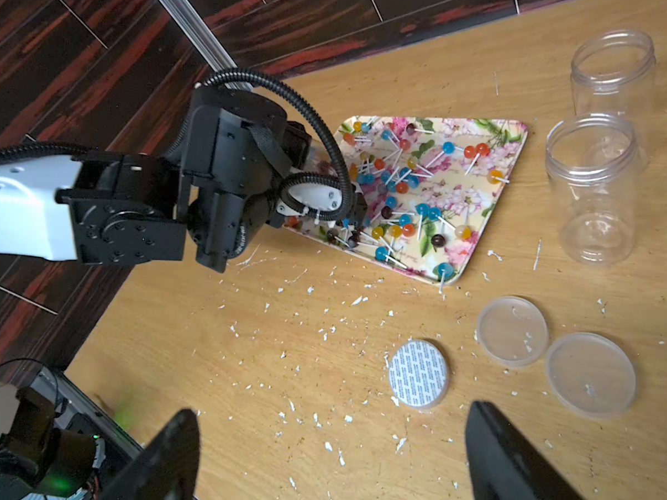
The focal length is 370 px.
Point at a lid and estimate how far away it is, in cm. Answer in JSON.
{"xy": [590, 367], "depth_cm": 27.4}
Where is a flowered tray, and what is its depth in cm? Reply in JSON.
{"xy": [427, 179], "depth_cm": 46.3}
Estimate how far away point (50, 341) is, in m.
0.708
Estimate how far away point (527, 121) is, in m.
0.439
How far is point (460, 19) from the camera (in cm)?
63.3
